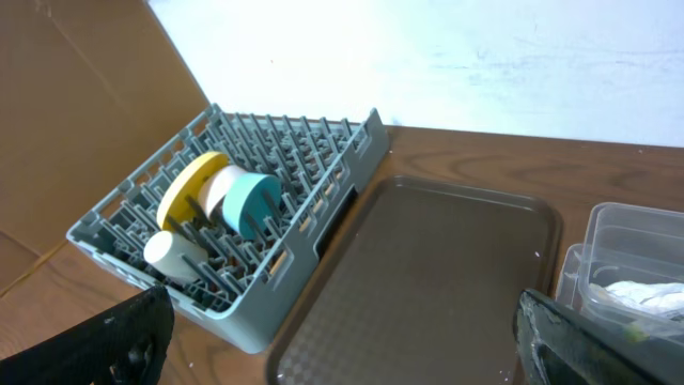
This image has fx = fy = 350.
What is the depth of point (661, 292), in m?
0.366
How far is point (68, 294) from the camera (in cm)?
70.2
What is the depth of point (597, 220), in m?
0.373
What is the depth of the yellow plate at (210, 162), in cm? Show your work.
True size ≈ 15.8 cm
Edge pixels: (163, 229), (213, 152)
Size in the image = √((213 − 163)² + (229 − 152)²) = 92 px
Depth = focal length × true size ÷ size in the image = 350 × 15.8 ÷ 92 = 60.1 cm
